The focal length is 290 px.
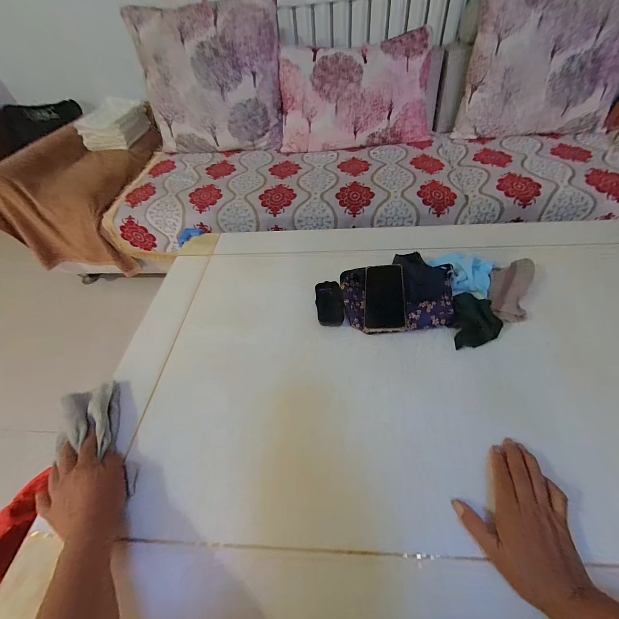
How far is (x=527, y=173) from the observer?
1042mm

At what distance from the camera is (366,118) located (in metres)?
1.173

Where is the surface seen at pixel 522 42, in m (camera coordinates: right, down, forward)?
(0.765, -0.958, 1.013)

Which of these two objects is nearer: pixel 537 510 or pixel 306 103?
pixel 537 510

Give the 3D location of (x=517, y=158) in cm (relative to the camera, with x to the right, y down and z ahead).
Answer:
(80.2, -58.5, 109.3)

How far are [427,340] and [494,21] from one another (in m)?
1.255

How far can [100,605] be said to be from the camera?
302 mm

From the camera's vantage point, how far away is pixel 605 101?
112.4 centimetres

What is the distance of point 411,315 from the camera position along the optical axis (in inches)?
21.04

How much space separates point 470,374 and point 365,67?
1.242 m

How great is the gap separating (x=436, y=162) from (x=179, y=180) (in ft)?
3.418

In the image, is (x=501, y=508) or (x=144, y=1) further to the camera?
(x=144, y=1)

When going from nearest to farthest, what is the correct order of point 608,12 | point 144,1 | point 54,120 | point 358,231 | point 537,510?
point 537,510 → point 358,231 → point 608,12 → point 54,120 → point 144,1

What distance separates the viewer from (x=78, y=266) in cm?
133.3

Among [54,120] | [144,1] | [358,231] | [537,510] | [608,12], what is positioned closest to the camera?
[537,510]

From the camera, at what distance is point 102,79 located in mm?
1834

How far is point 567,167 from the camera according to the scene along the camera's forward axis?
3.395 feet

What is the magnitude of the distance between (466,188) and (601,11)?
71.3cm

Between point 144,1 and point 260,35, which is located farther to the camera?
point 144,1

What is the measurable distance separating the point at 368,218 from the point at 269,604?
97.1 cm

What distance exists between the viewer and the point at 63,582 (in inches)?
11.94

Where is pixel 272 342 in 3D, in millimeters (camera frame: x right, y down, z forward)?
(-69, 63, 545)

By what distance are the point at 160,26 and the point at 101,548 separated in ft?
5.075
